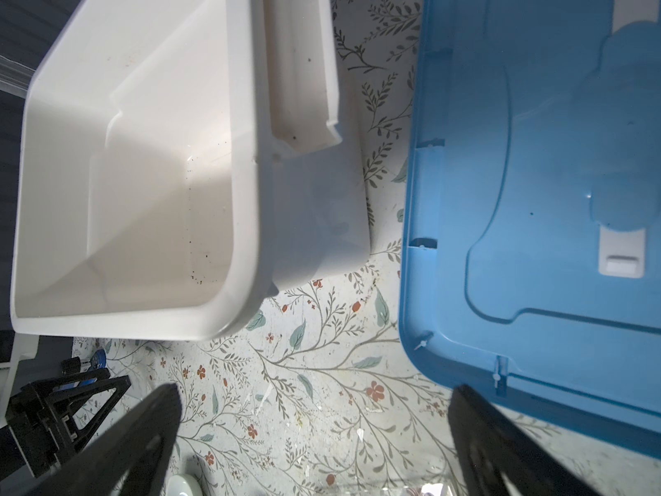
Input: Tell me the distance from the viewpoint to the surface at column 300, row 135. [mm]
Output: 123 millimeters
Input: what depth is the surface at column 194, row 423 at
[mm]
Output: 365 millimeters
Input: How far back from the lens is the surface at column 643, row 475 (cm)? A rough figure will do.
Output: 17 centimeters
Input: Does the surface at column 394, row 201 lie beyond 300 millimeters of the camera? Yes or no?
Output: No
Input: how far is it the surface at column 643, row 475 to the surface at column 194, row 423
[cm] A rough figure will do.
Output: 42 centimeters
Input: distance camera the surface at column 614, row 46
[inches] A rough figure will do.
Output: 7 inches
